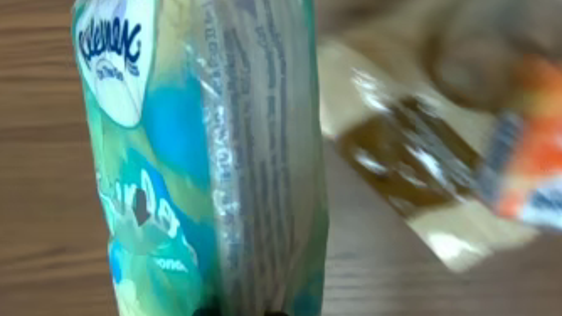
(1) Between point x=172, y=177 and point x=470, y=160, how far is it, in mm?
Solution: 226 mm
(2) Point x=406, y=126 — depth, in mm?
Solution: 284 mm
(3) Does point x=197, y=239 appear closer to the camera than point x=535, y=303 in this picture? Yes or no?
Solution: yes
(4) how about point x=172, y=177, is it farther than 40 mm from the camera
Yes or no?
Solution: yes
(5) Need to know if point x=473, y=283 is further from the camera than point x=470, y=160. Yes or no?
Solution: yes
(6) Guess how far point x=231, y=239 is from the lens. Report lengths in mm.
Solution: 85 mm
